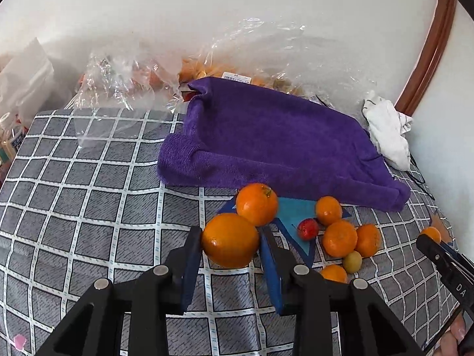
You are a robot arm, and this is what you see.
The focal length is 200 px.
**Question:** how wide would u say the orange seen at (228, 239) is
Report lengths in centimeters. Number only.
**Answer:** 3.1

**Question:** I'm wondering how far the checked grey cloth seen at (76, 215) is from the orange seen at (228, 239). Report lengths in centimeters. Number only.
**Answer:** 16.3

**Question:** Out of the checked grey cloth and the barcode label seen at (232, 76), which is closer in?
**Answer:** checked grey cloth

